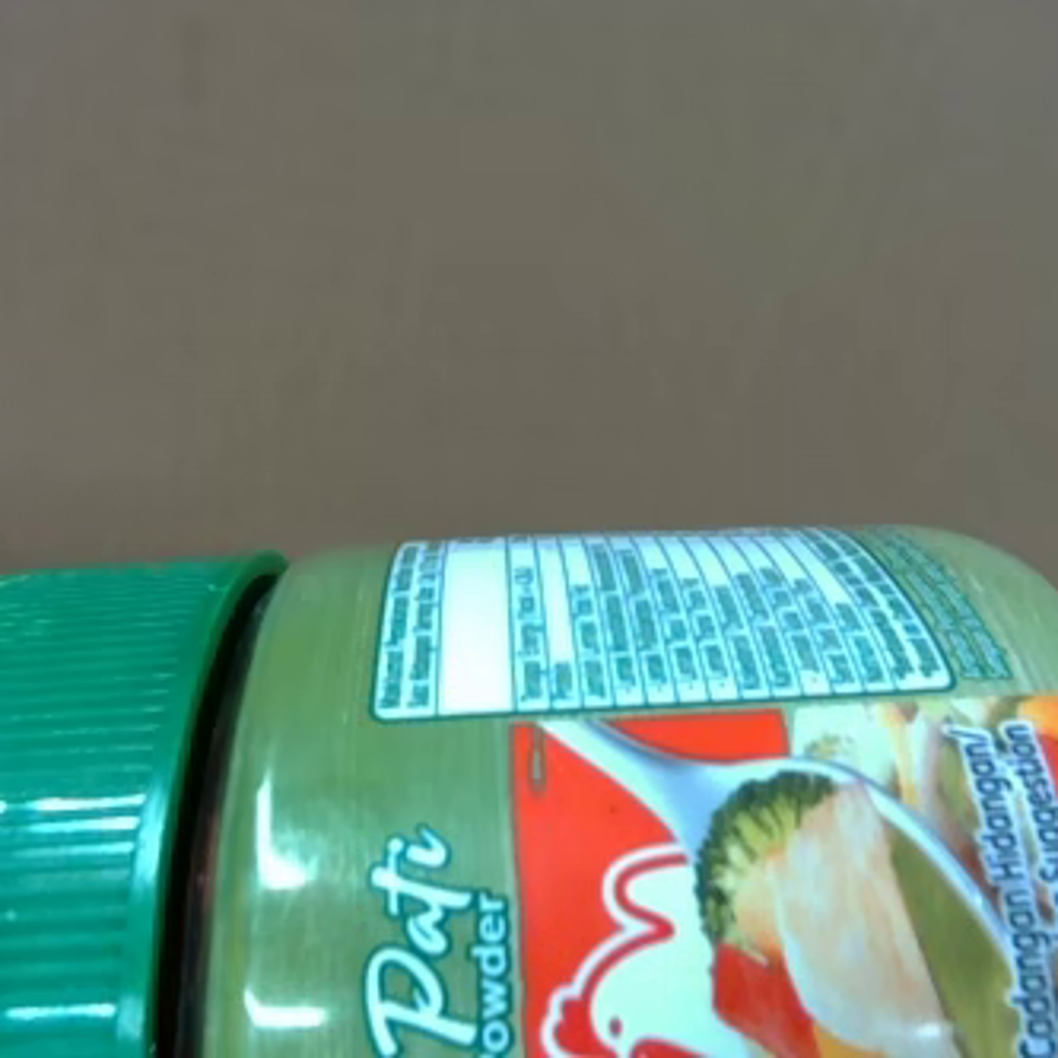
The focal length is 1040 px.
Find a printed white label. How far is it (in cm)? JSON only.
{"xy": [732, 614], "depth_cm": 7.5}
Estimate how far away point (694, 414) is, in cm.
25.5
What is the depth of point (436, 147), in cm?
21.4
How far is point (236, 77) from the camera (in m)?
0.206
